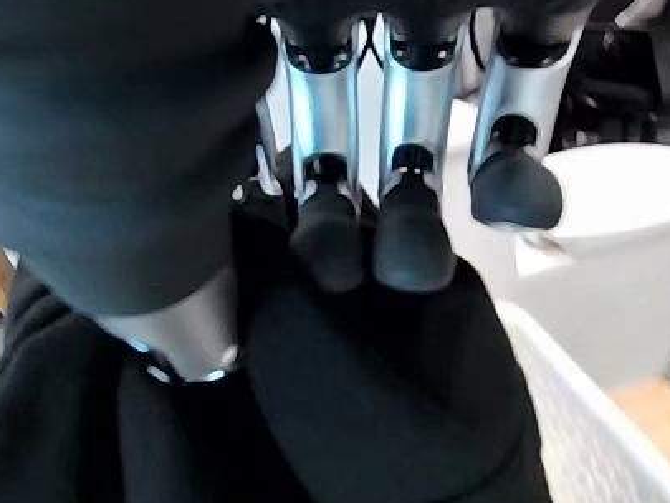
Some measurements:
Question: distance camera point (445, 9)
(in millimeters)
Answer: Around 80 millimeters.

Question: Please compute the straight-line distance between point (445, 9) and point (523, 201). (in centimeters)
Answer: Just about 5.2 centimeters.

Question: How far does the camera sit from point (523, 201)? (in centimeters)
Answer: Maybe 11.7 centimeters.

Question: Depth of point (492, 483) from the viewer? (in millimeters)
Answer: Its depth is about 95 millimeters.

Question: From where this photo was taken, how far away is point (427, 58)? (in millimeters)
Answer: It's 111 millimeters away.

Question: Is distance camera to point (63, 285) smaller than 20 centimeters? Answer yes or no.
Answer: yes

